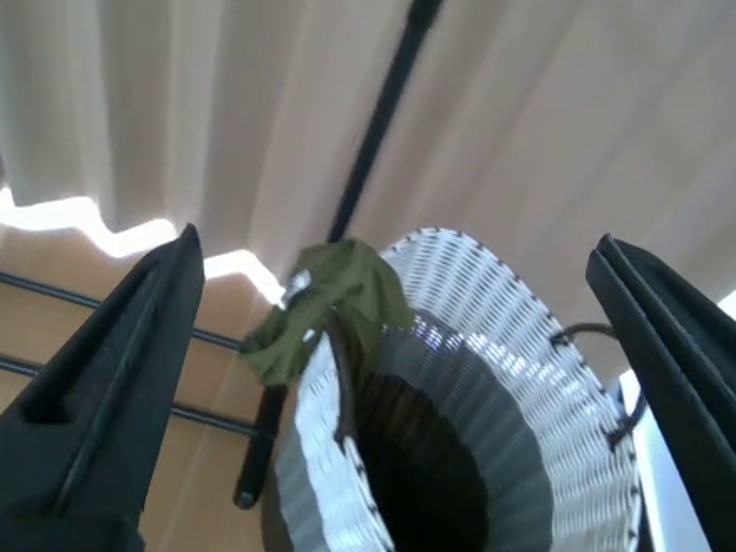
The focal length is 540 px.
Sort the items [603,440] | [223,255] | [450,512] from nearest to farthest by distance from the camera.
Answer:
[603,440], [450,512], [223,255]

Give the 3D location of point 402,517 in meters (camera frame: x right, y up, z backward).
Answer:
(0.051, -0.363, -0.812)

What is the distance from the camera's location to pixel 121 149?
92.0cm

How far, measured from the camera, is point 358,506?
18.02 inches

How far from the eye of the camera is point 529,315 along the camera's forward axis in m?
0.668

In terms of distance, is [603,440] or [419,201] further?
[419,201]

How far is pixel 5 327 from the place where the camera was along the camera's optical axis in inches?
34.17

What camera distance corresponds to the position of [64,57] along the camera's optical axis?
2.677ft

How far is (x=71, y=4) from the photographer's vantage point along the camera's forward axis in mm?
748

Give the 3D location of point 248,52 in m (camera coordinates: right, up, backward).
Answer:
(-0.175, 0.326, -0.786)

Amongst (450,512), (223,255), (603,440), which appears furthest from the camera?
(223,255)

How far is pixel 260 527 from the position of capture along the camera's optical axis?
2.608ft

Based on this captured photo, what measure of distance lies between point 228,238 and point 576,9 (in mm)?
727

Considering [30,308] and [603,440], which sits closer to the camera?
[603,440]

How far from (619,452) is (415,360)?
0.351 metres

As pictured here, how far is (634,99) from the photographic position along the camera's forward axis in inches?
33.89

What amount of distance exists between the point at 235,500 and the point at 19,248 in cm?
59.8

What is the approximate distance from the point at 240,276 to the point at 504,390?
573mm

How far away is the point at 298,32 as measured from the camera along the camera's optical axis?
2.510 feet

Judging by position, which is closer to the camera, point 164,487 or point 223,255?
point 164,487

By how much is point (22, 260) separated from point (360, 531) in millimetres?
816

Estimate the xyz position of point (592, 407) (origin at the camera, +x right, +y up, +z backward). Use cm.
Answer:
(25.4, -14.8, -61.4)

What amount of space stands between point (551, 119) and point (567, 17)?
0.169 meters
